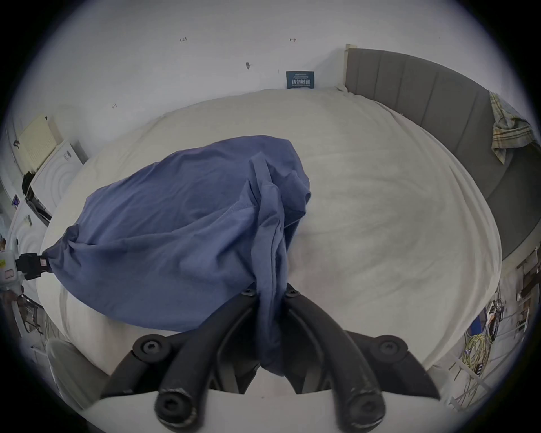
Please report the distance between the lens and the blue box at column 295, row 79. 740 mm
